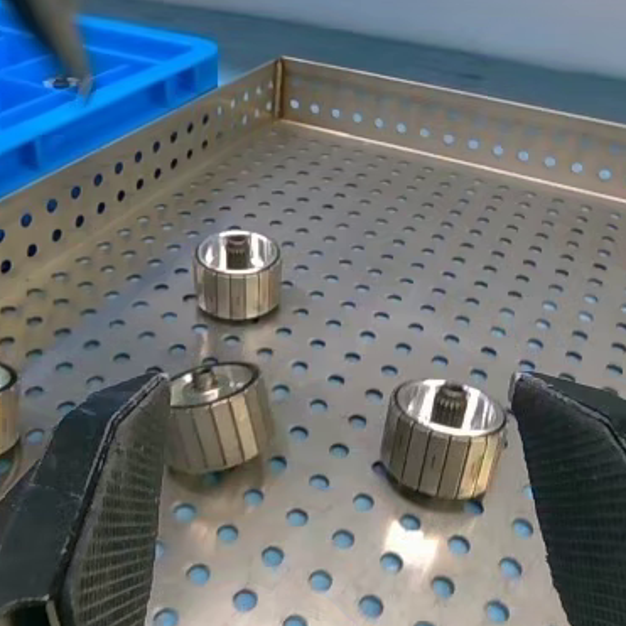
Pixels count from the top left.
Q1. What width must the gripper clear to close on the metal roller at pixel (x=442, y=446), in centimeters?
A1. 3.6

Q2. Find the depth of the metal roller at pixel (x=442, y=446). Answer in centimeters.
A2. 20.1

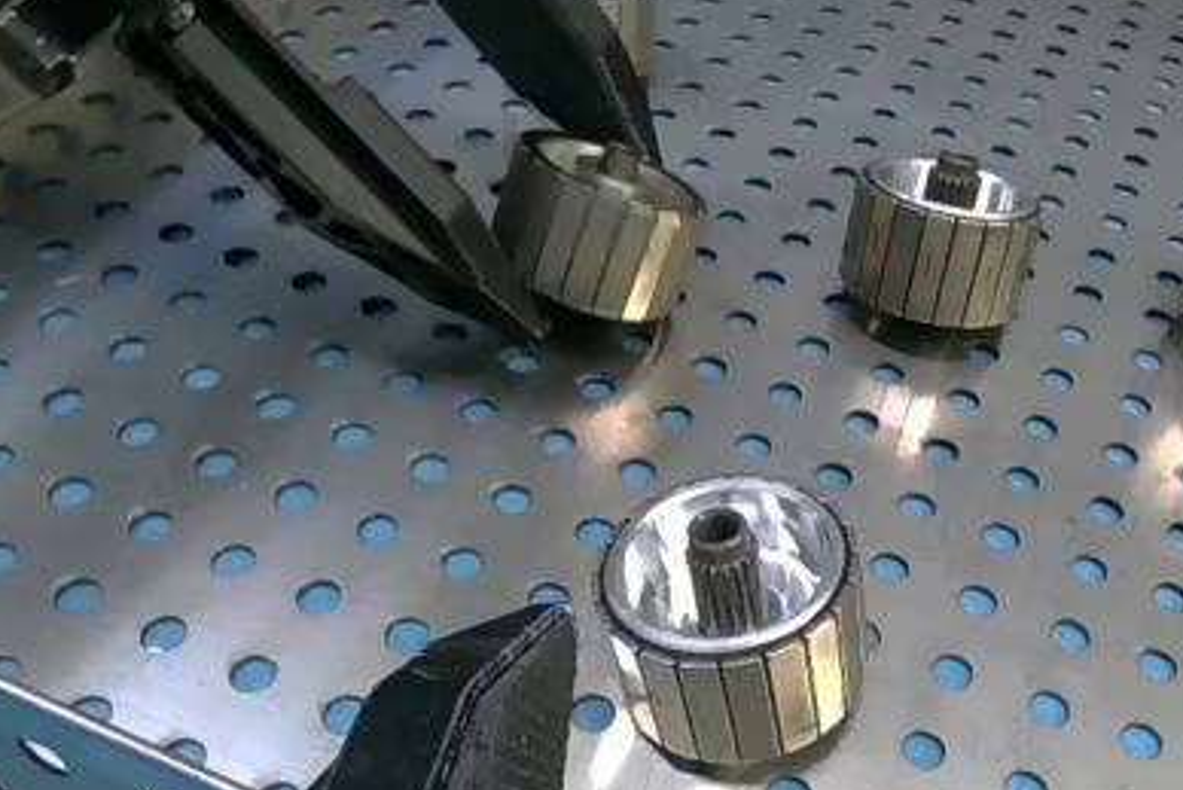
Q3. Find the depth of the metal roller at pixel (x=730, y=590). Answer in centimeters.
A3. 15.9

